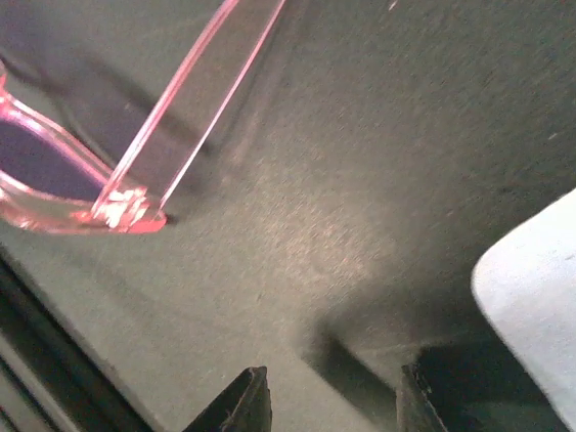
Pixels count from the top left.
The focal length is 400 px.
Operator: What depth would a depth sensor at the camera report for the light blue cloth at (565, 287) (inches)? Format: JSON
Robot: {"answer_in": 3.0}
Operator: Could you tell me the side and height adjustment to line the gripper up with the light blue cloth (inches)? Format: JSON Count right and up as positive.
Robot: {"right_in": 1.7, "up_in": 1.2}
